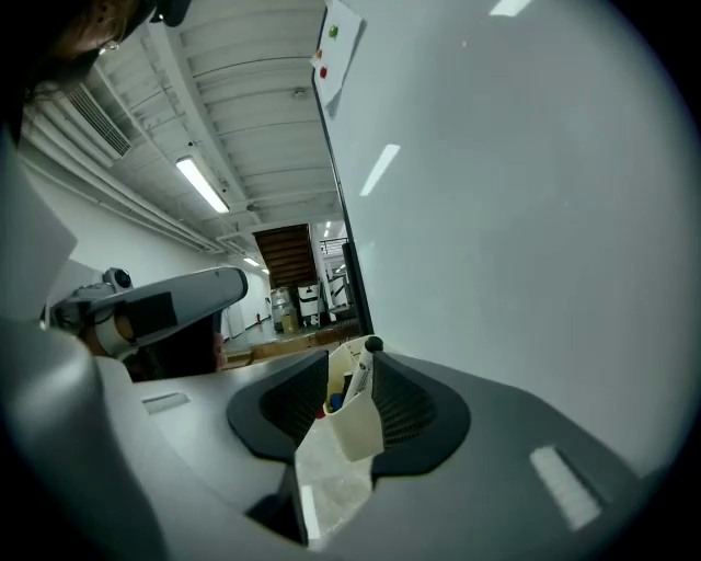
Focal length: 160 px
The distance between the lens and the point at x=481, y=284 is 3 in.
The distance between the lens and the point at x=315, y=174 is 85 in.
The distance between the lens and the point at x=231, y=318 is 135 in.
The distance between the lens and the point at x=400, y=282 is 7 in.
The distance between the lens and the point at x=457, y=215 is 3 in.
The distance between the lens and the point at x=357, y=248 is 11 in.
